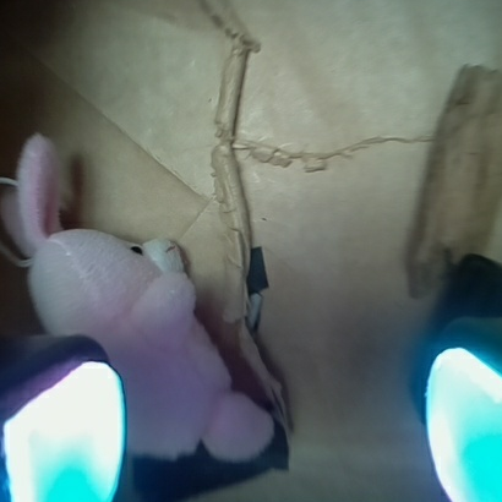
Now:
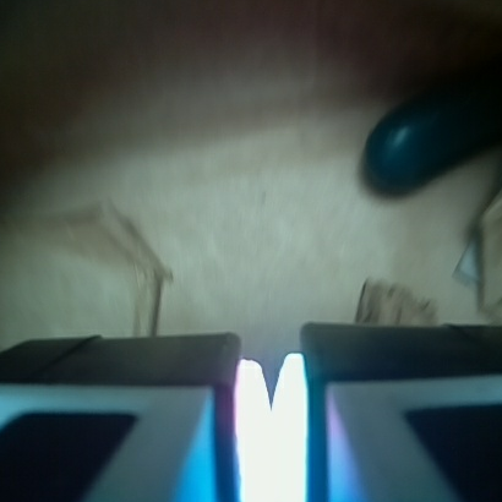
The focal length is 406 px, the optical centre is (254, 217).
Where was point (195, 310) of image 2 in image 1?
[279, 81]
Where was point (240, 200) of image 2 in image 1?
out of view
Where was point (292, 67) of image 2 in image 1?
out of view
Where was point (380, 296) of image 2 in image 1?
[478, 78]
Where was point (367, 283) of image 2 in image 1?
[466, 67]
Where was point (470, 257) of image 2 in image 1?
out of view
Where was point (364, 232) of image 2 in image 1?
[469, 12]
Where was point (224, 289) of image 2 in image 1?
[311, 63]
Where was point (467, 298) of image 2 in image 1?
out of view
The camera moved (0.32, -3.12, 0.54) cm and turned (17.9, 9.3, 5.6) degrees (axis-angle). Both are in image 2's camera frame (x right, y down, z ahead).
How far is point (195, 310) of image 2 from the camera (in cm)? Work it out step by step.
Same point in image 1: (279, 81)
Lens distortion: small
Corrected for the turn = (279, 81) rotated by (-17.9, -9.3, -5.6) degrees = (206, 214)
Disparity in y = 214 - 310 = -96 px
Pixels from centre = 214 - 217 = -3 px
Depth = (focal length * move down - pixels from centre * move ahead) / disparity = (406 * (-3.12) - (-3) * 0.54) / (-96) = (-1266.72 - (-1.62)) / (-96) = -1265.1 / (-96) = 13.2 cm
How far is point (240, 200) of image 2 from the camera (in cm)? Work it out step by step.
Same point in image 1: out of view, so can't triangulate
Depth by eye ~ 13.7 cm
